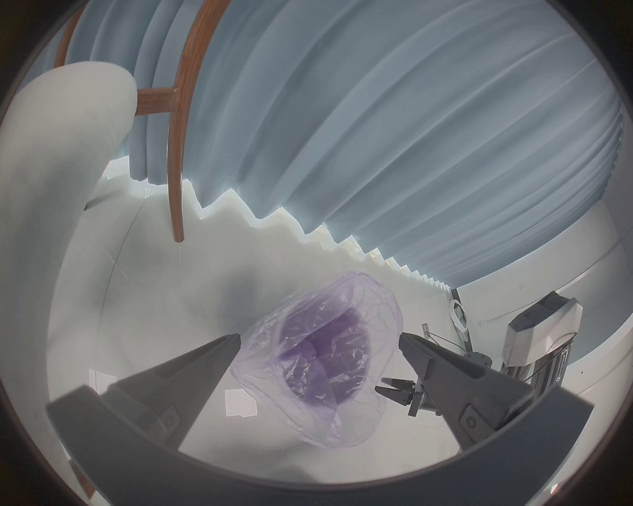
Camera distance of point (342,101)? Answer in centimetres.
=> 28.4 cm
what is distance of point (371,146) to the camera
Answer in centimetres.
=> 42.3 cm
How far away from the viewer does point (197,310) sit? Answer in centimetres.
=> 37.1 cm
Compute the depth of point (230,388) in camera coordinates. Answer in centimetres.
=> 32.9 cm
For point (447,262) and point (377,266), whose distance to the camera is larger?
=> point (447,262)
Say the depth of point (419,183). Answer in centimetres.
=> 50.0 cm
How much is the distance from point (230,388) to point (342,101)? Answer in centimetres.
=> 70.8 cm
